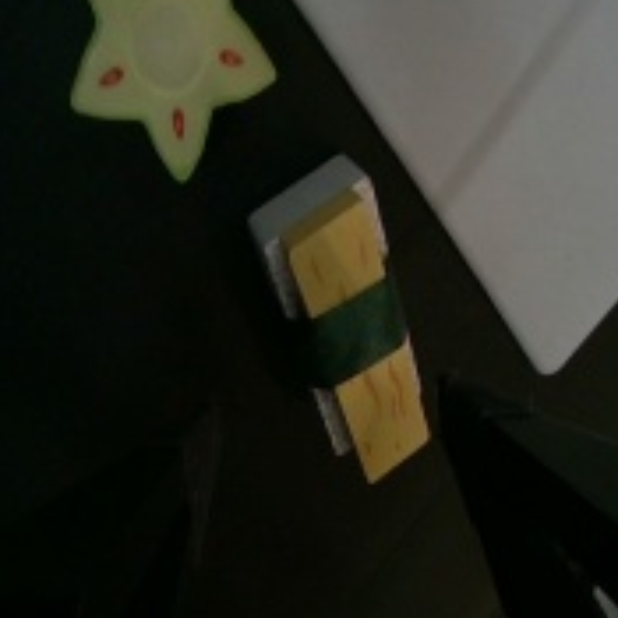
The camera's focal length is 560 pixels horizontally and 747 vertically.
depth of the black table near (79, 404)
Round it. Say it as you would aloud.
eighteen centimetres
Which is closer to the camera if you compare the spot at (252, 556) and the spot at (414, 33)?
the spot at (414, 33)
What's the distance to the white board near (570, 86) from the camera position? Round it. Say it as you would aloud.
seventeen centimetres
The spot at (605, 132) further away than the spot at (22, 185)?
yes
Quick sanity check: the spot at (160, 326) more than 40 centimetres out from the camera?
no
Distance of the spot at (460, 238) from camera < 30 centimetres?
yes
